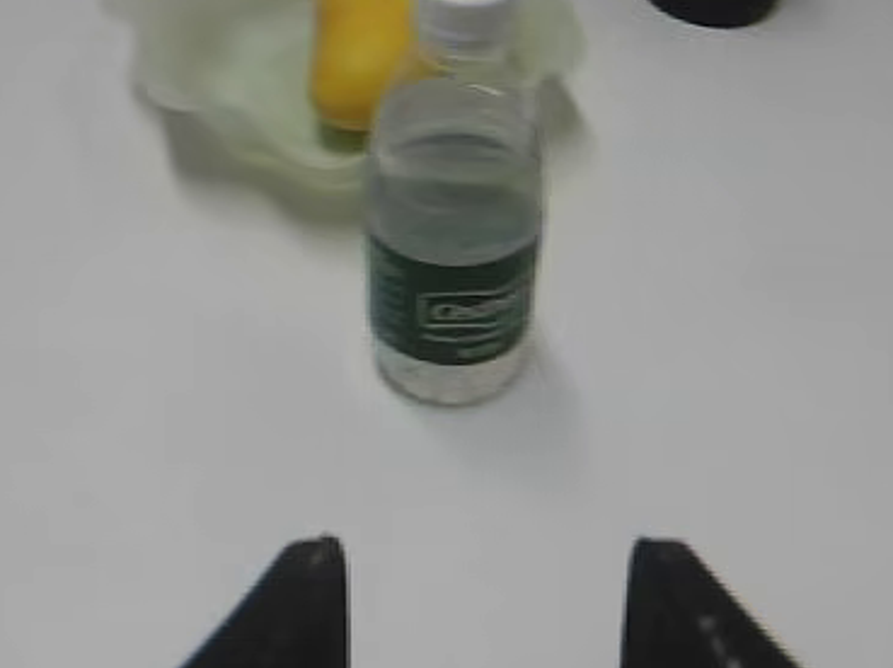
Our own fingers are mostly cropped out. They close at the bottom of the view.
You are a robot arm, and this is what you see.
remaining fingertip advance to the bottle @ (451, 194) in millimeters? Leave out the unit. 261
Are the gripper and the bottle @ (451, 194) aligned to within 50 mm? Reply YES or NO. YES.
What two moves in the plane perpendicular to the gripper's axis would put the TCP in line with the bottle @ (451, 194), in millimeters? left 6 and down 24
